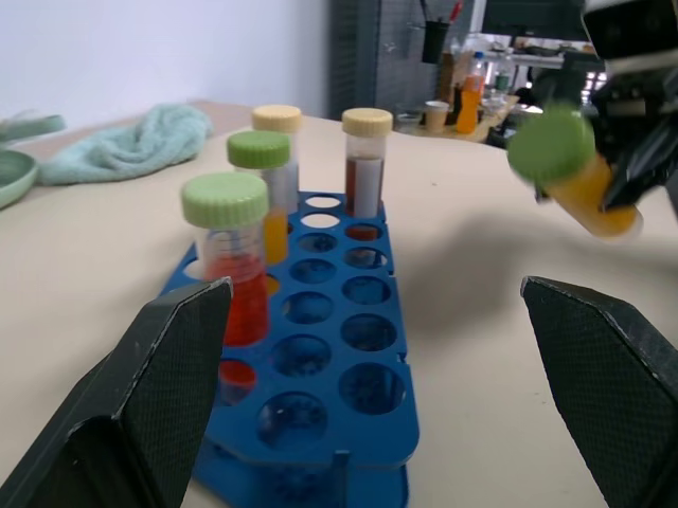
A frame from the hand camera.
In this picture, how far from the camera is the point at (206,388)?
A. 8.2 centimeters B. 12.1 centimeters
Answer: A
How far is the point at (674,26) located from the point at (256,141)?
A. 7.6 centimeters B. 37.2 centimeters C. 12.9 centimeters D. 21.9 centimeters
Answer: D
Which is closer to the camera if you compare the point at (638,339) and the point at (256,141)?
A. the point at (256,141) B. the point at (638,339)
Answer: B
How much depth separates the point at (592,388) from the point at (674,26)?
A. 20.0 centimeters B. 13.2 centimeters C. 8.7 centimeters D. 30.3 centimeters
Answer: B
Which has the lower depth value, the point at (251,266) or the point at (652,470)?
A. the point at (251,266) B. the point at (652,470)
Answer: B
